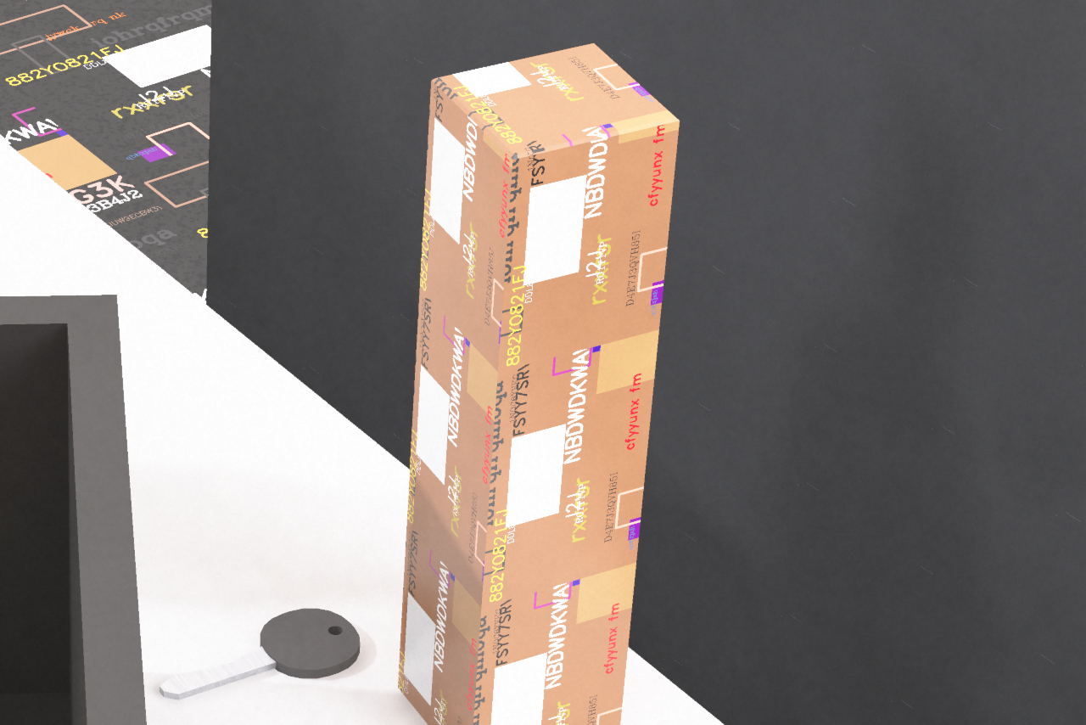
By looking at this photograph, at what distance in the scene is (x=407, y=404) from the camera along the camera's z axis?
169.3 cm

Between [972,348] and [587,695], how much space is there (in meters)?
0.413

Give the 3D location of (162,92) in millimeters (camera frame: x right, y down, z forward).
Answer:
(-254, -180, 2531)

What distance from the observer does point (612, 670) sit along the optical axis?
3.265 feet

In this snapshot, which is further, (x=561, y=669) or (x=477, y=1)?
(x=477, y=1)

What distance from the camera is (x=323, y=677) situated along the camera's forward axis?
3.347 feet

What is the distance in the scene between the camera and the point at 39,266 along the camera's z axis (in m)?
1.180

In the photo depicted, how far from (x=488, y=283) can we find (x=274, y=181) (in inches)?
32.40

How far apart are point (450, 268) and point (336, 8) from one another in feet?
2.379

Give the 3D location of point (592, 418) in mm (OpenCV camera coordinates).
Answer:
(12, 14, 943)

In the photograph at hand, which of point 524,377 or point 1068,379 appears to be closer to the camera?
point 524,377

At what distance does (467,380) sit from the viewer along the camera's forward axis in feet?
3.066

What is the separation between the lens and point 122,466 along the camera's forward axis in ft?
2.920

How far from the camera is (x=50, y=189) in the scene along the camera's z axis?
121.7 centimetres

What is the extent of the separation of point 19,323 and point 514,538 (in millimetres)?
134

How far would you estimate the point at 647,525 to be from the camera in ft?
5.160

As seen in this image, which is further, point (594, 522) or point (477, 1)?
point (477, 1)

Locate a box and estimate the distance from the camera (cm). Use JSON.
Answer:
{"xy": [533, 389], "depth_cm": 92.7}
